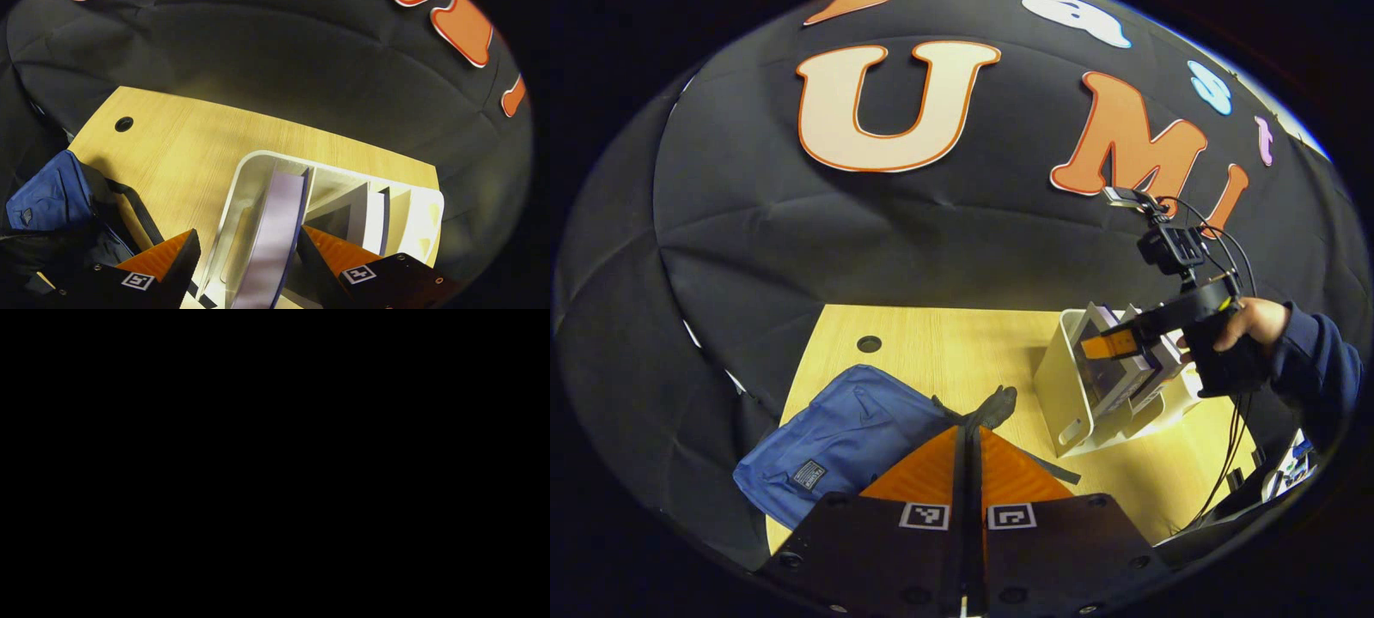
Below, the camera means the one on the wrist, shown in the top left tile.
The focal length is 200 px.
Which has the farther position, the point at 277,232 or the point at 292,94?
the point at 292,94

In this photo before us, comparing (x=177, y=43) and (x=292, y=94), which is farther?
(x=292, y=94)

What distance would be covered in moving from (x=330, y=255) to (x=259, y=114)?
1.403 feet

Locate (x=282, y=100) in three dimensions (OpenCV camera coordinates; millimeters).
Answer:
(18, -127, 391)

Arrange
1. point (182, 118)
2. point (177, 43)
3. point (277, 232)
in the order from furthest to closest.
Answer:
1. point (182, 118)
2. point (177, 43)
3. point (277, 232)

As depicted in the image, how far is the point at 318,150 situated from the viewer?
1.499 ft

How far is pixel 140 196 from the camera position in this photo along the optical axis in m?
0.313

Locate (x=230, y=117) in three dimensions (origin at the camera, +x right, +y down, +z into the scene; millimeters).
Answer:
(-109, -106, 463)

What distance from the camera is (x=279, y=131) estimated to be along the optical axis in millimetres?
466

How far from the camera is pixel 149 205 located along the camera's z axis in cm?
30.9

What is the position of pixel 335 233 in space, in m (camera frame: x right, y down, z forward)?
(0.069, 0.095, 0.187)

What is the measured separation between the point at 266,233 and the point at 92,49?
0.534 meters

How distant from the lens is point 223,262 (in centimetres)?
29.1

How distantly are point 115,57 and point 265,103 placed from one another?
0.381 metres

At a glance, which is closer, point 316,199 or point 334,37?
point 334,37

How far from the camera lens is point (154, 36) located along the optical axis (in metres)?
0.228

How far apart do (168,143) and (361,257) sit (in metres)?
0.430

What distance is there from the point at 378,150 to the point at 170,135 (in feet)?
1.772

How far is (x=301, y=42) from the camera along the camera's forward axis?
0.223 m

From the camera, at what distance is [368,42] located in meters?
0.191

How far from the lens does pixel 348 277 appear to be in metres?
0.071

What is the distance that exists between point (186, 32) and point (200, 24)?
0.109 feet

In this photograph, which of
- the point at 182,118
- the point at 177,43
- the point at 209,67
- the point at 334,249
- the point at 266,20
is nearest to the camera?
the point at 334,249
